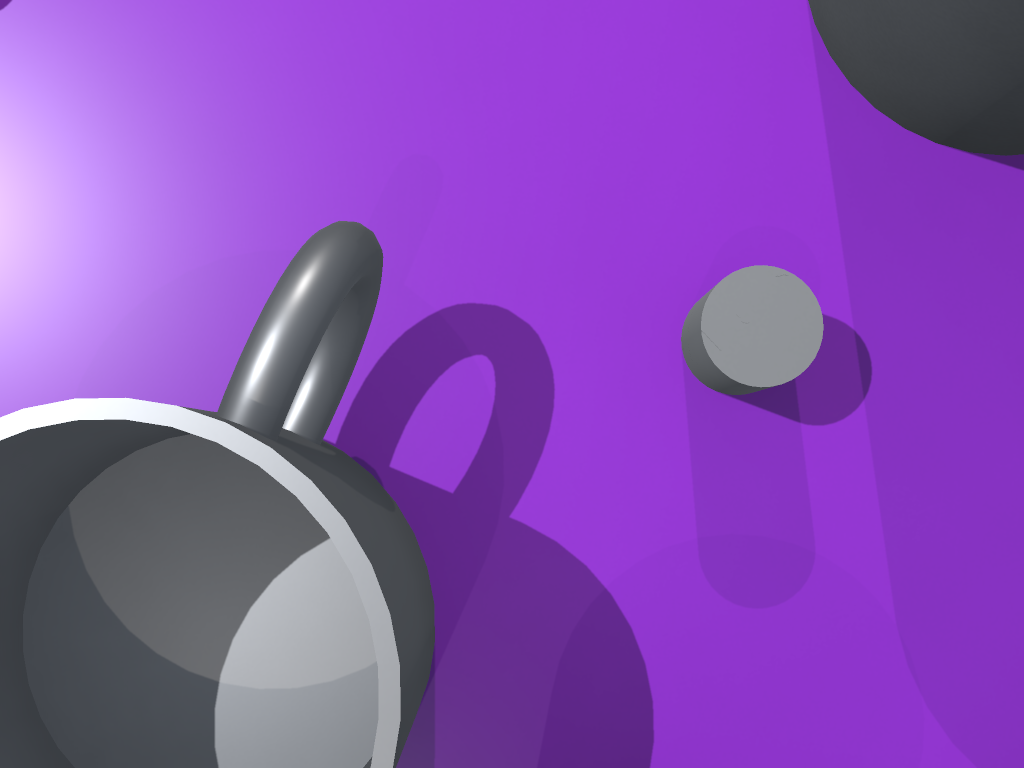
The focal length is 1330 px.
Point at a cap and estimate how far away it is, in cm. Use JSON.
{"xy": [752, 331], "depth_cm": 23.5}
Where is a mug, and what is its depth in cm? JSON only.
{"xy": [215, 561], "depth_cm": 25.7}
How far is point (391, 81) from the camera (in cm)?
26.6
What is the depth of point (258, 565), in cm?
25.7
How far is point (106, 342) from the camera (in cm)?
26.4
